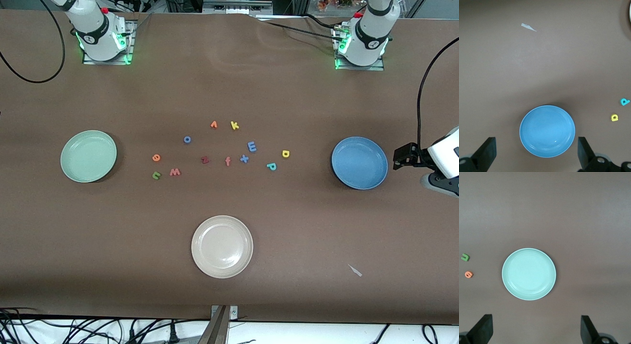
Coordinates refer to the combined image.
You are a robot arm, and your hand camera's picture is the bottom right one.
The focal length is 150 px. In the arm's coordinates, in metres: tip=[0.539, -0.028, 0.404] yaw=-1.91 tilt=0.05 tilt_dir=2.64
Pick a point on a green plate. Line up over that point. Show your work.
Green plate: at (528, 274)
Spot straight below the gripper: (544, 261)
Gap right in the image ≈ -0.061 m
Gap up in the image ≈ -0.046 m
Image right, in the arm's axes = (cos(yaw), sin(yaw)) = (cos(-1.91), sin(-1.91)) = (-0.333, -0.943)
Image up, in the arm's axes = (-sin(yaw), cos(yaw)) = (0.943, -0.333)
Move = gap right × image right + gap up × image up = -0.061 × (-0.333, -0.943) + (-0.046) × (0.943, -0.333) = (-0.023, 0.073) m
Target = tip + move = (0.539, -0.028) + (-0.023, 0.073) = (0.516, 0.045) m
Distance to move = √((-0.023)² + 0.073²) = 0.077 m
Lined up already (within 0.02 m)? 0.077 ≥ 0.02, so no
